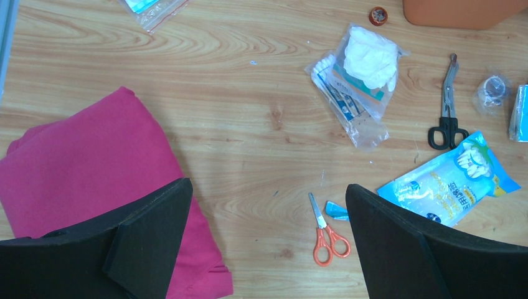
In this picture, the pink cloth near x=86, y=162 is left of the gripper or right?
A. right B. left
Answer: B
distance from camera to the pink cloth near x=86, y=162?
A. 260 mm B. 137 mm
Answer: A
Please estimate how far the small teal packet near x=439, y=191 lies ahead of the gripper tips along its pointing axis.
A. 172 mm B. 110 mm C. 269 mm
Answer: B
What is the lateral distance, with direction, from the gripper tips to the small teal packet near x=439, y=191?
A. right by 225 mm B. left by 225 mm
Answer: A
